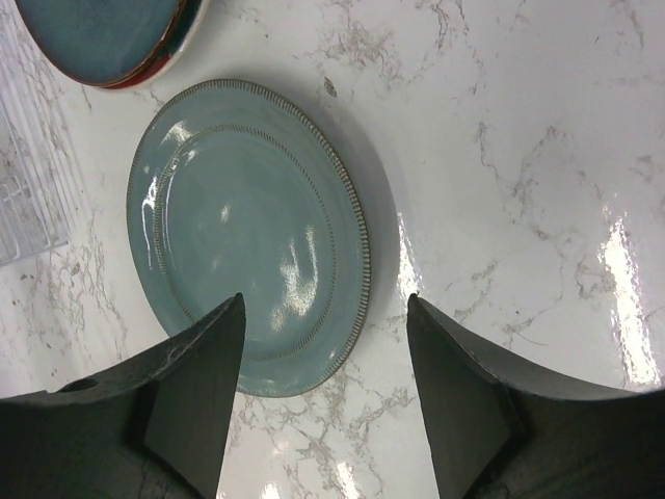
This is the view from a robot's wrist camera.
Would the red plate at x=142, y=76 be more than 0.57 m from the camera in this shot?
No.
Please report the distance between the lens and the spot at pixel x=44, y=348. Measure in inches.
20.4 in.
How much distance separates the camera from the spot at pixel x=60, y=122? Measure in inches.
15.3 in.
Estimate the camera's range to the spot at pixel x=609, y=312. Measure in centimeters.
19.2 cm.
